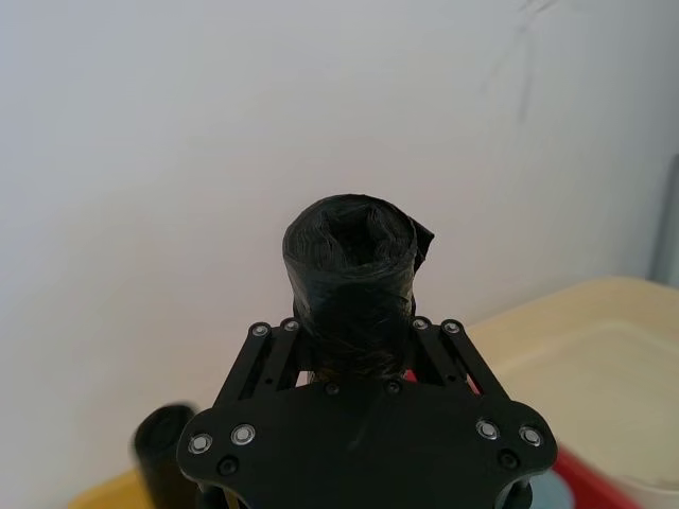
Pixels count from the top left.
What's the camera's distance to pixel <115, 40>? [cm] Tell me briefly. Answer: Pixel <115, 40> appears at a camera distance of 29 cm.
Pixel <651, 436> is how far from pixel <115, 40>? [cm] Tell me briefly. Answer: The distance of pixel <115, 40> from pixel <651, 436> is about 65 cm.
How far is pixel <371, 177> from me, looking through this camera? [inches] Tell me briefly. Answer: Measured from the camera, pixel <371, 177> is 17 in away.
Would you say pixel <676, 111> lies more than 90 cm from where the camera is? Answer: no
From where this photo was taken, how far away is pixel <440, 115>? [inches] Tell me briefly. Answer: From the viewpoint of this photo, pixel <440, 115> is 18 in away.
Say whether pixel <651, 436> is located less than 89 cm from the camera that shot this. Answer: yes
